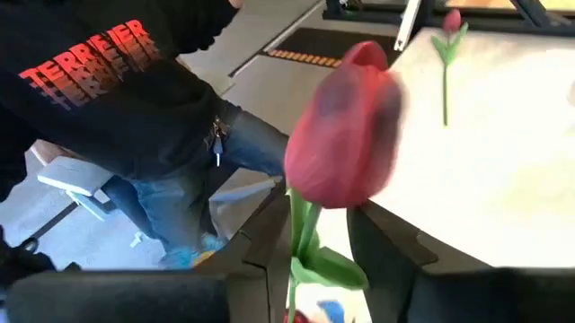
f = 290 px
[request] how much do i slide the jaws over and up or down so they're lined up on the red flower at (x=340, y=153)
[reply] Right 4 millimeters, up 29 millimeters.
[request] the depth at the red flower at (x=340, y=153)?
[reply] ~80 millimeters.
